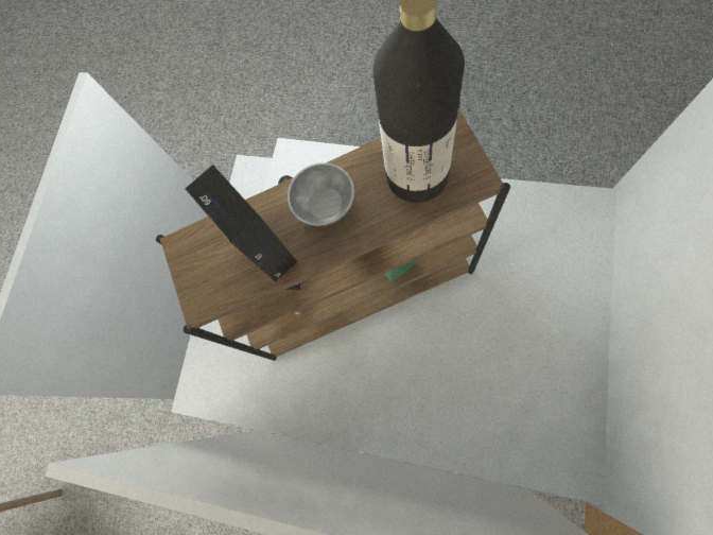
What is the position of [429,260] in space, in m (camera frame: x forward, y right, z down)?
(0.950, 0.141, -0.013)

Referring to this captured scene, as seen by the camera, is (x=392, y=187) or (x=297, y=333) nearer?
(x=392, y=187)

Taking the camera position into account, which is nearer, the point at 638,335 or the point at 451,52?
the point at 451,52

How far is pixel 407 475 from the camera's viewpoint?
4.537ft

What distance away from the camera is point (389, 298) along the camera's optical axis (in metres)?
1.082

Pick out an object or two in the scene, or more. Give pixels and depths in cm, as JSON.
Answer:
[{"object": "bowl", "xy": [320, 194], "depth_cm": 69.9}, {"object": "bottle", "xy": [418, 101], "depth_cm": 45.7}, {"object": "box", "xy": [240, 223], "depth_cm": 50.7}]

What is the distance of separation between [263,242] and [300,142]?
73.6 cm

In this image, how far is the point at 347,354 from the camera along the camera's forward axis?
107.6 centimetres

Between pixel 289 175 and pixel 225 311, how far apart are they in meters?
0.580

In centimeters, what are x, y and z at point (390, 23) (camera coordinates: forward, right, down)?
(231.6, 16.2, -116.4)

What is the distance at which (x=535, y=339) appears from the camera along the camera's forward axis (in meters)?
1.040

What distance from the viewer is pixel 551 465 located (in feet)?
3.188

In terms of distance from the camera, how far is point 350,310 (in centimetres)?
108.5

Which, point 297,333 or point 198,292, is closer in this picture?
point 198,292

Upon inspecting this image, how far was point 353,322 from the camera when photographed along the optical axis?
108.7cm

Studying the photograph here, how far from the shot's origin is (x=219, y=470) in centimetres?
93.6

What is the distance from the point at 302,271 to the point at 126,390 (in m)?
0.899

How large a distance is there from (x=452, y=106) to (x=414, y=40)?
9.2 centimetres
